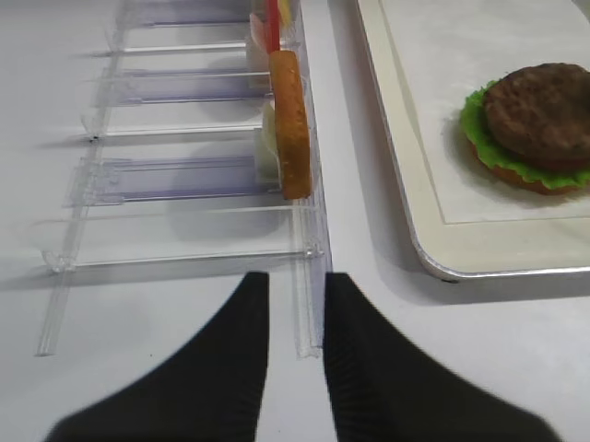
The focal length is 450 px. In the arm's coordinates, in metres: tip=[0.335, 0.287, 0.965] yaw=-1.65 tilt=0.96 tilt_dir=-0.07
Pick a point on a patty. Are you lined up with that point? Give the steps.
Patty: at (537, 108)
Going straight down, the gripper lands at: (301, 411)
Gap right in the picture ≈ 0.169 m
Gap up in the picture ≈ 0.184 m
Picture right, in the arm's axes = (cos(yaw), sin(yaw)) = (cos(-1.65), sin(-1.65)) = (-0.079, -0.997)
Picture up, in the arm's axes = (-sin(yaw), cos(yaw)) = (0.997, -0.079)
Move = gap right × picture right + gap up × picture up = 0.169 × (-0.079, -0.997) + 0.184 × (0.997, -0.079) = (0.170, -0.183) m
New position = tip + move = (0.335, 0.287) + (0.170, -0.183) = (0.505, 0.104) m
Length of the move = √(0.170² + (-0.183)²) = 0.250 m
Lined up (within 0.02 m)? 0.250 ≥ 0.02, so no
